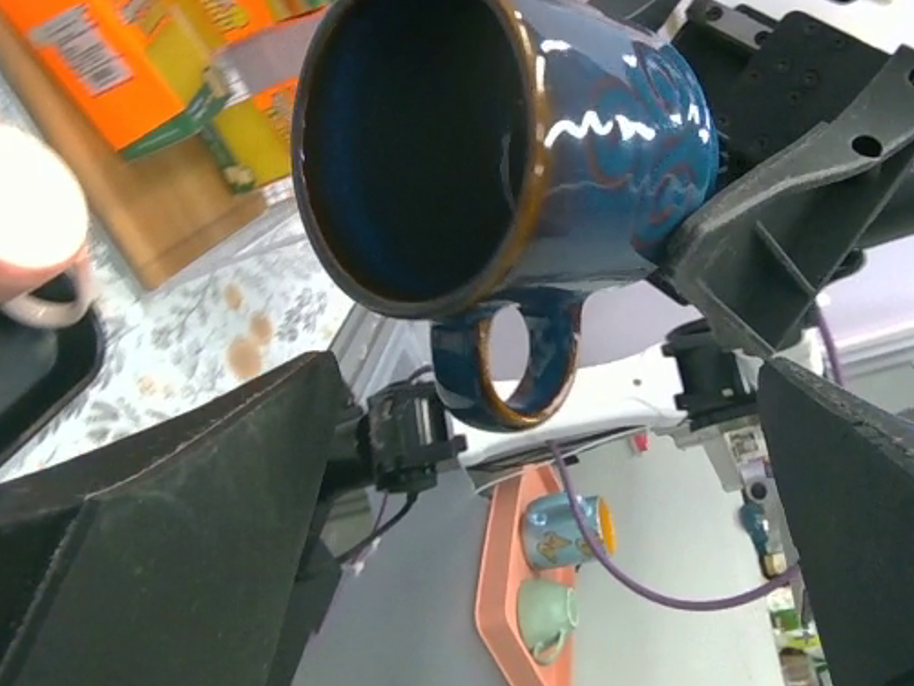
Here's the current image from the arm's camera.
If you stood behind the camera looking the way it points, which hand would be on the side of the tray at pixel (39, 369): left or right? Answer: left
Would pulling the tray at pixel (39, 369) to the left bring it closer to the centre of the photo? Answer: no
